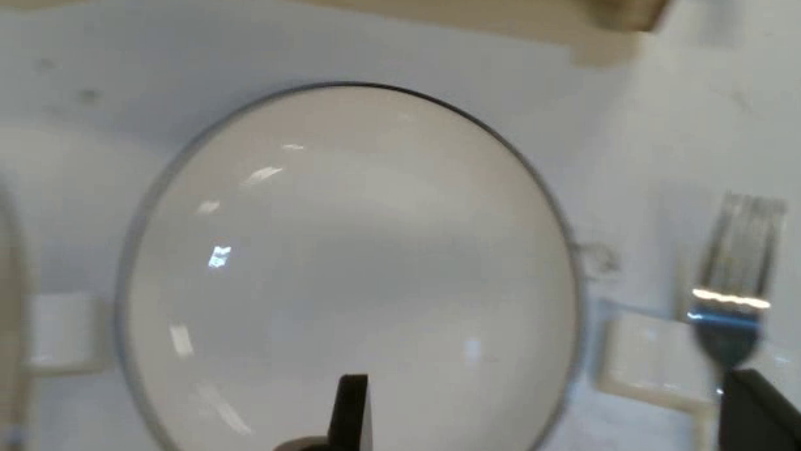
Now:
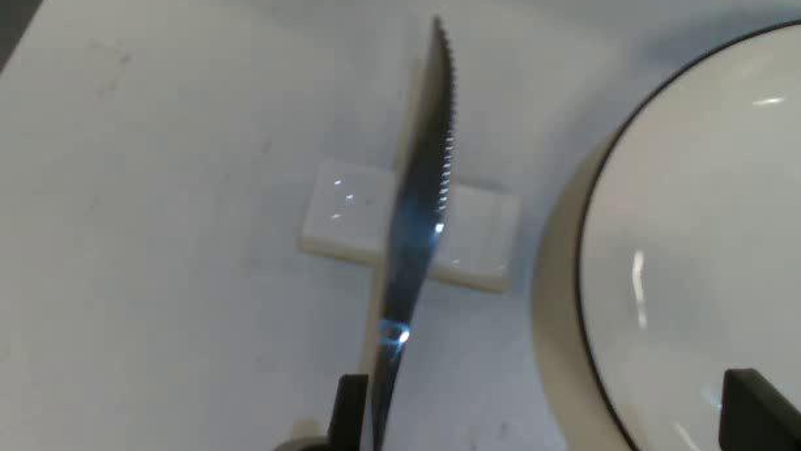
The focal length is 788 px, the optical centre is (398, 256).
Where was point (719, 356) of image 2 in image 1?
[273, 371]
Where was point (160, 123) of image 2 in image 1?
out of view
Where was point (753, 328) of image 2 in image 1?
[295, 342]
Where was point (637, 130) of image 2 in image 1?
[159, 218]
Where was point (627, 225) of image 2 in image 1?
[175, 292]
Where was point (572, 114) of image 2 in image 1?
[135, 209]
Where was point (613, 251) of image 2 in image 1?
[165, 317]
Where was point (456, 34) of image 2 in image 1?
[27, 167]
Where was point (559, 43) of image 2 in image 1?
[114, 154]
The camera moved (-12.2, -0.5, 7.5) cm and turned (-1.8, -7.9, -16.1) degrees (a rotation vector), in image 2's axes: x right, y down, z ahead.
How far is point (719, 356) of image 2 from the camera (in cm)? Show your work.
Same point in image 1: (273, 371)
Lens distortion: small
Corrected for the turn = (273, 371) rotated by (1.8, 7.9, 16.1) degrees = (359, 321)
Disparity in x = 359 - 719 = -360 px
Pixels from centre = 359 - 398 = -39 px
Depth = (focal length * move right - pixels from centre * move ahead) / disparity = (788 * (-12.2) - (-39) * 7.5) / (-360) = (-9613.6 - (-292.5)) / (-360) = -9321.1 / (-360) = 25.9 cm
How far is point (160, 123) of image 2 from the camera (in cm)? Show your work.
Same point in image 1: out of view, so can't triangulate
Depth by eye ≈ 30.6 cm
